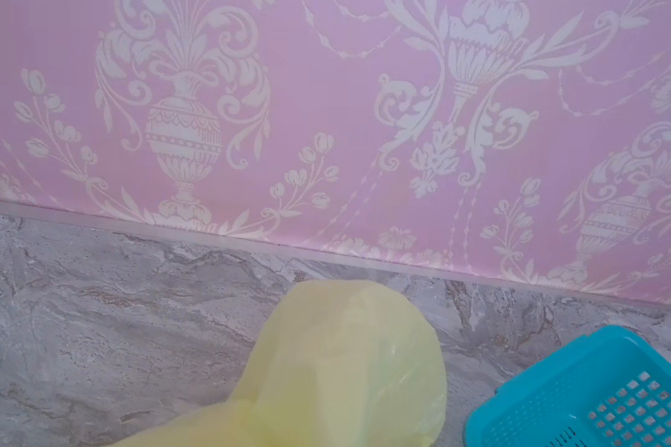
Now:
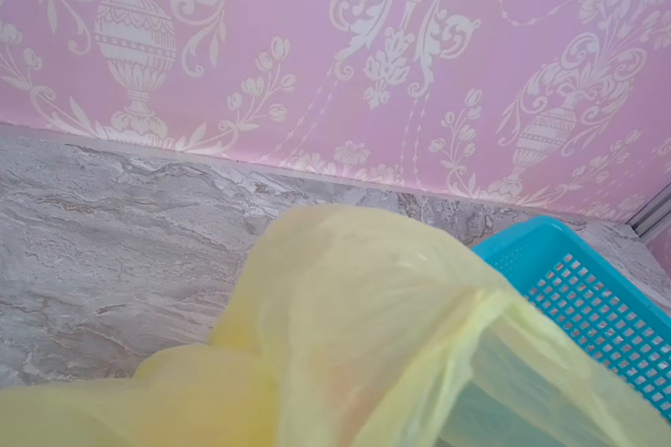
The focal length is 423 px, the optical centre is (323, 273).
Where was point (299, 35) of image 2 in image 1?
[343, 130]
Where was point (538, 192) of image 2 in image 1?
[606, 279]
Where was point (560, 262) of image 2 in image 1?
[635, 380]
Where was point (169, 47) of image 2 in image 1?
[215, 143]
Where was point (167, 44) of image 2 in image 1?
[213, 141]
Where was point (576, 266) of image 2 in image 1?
[654, 387]
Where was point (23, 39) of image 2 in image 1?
[81, 138]
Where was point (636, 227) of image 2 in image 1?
out of view
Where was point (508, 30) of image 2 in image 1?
[569, 121]
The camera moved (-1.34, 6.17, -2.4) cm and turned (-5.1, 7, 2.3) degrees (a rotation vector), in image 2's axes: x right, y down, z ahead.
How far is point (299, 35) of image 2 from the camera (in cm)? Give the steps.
Match in image 1: (343, 130)
Lens distortion: small, but non-square pixels can throw off triangulation
Depth by eye ~ 47.0 cm
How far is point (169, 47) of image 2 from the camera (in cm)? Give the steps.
Match in image 1: (215, 143)
Lens distortion: small, but non-square pixels can throw off triangulation
Depth by eye ~ 46.0 cm
